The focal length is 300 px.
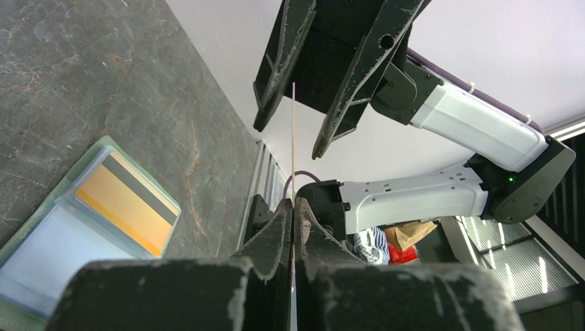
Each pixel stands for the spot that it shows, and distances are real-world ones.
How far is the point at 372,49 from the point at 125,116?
265 mm

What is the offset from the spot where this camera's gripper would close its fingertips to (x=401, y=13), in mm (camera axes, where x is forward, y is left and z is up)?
(26, -64, 109)

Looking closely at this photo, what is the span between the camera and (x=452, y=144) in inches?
28.62

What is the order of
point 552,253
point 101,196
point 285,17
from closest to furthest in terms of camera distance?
1. point 285,17
2. point 101,196
3. point 552,253

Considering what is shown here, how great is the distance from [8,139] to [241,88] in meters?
0.485

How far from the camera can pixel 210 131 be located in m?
0.481

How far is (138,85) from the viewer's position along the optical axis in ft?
1.161

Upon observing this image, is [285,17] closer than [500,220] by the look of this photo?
Yes

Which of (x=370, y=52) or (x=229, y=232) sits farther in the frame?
(x=229, y=232)

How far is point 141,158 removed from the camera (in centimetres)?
30.9

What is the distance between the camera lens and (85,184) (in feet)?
0.728

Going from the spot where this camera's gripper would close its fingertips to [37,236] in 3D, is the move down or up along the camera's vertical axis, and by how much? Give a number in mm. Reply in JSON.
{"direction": "down", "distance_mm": 25}

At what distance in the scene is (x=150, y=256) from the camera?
9.93 inches

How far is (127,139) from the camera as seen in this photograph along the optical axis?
0.991ft

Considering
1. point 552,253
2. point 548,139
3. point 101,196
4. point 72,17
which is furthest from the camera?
point 552,253

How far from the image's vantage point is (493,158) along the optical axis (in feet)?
1.212

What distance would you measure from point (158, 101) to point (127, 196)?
0.561 ft

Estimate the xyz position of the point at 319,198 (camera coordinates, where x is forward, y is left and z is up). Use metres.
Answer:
(0.424, -0.032, -0.045)

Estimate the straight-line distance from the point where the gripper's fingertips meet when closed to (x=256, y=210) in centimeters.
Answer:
36.1

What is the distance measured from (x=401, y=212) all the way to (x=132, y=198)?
328 mm

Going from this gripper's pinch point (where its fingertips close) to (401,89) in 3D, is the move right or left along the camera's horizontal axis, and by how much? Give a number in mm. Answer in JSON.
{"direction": "right", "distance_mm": 102}

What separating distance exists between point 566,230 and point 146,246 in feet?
11.054

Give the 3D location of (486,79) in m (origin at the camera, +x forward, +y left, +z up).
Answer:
(0.625, -0.399, 0.184)

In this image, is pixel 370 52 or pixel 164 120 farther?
pixel 164 120

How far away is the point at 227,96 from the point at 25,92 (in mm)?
447

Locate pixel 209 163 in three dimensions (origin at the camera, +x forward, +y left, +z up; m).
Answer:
(0.436, 0.128, 0.004)

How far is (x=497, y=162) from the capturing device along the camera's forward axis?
375mm
